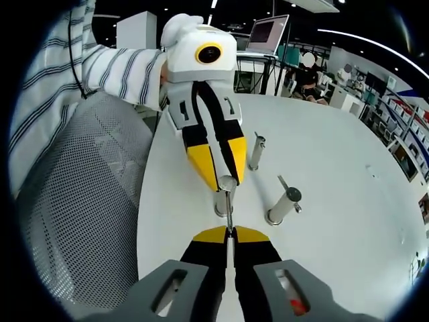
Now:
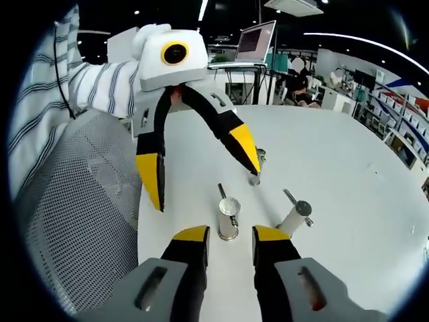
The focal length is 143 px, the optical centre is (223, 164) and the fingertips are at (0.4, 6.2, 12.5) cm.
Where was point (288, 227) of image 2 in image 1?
[280, 211]
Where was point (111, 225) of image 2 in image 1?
[113, 201]
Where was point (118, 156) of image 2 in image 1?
[124, 134]
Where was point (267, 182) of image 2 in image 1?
[264, 167]
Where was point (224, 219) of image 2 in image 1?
[220, 198]
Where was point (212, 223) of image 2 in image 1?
[210, 201]
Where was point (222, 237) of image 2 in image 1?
[218, 214]
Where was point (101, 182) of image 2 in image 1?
[107, 160]
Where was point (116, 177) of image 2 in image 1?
[120, 154]
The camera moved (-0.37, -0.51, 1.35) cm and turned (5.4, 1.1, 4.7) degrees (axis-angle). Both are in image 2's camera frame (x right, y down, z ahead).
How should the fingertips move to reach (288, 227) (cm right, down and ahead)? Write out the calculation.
In image 1: (280, 211)
Lens distortion: too large to triangulate
Estimated depth ≈ 13.2 cm
Right of the camera ≈ 7.0 cm
Down from the camera ≈ 6.8 cm
Offset = (right, down, depth) − fingertips = (7.0, 6.8, 13.2) − (0.4, 6.2, 12.5) = (6.6, 0.6, 0.7) cm
Between the fingers? no
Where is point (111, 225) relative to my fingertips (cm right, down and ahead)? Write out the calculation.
In image 1: (113, 201)
Lens distortion: too large to triangulate
Estimated depth ≈ 14.1 cm
Right of the camera ≈ -15.8 cm
Down from the camera ≈ 8.7 cm
Offset = (right, down, depth) − fingertips = (-15.8, 8.7, 14.1) − (0.4, 6.2, 12.5) = (-16.2, 2.5, 1.6) cm
Between the fingers? no
